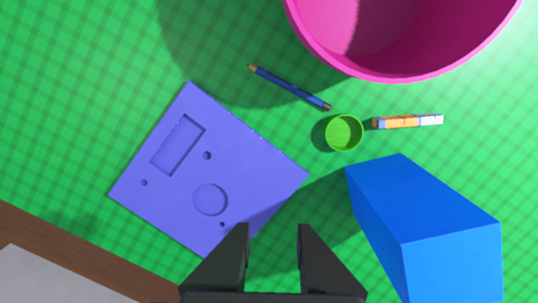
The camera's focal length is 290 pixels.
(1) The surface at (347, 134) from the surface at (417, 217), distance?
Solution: 5.4 inches
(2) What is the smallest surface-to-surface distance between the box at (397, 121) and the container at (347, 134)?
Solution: 0.6 inches
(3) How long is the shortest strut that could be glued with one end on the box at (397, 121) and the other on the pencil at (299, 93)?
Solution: 2.0 inches
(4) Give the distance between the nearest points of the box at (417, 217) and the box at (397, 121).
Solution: 1.4 inches
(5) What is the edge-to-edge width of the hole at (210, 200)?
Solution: 1.8 inches
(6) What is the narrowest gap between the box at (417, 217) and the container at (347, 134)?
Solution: 1.0 inches
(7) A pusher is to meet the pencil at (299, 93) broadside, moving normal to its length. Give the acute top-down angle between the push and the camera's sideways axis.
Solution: 63°
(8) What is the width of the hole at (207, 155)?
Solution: 0.4 inches
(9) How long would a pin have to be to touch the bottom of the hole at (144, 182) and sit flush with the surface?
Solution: 0.2 inches
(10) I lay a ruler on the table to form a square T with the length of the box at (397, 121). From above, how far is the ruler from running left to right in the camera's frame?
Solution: 85°
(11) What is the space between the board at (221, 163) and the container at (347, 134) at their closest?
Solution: 1.7 inches
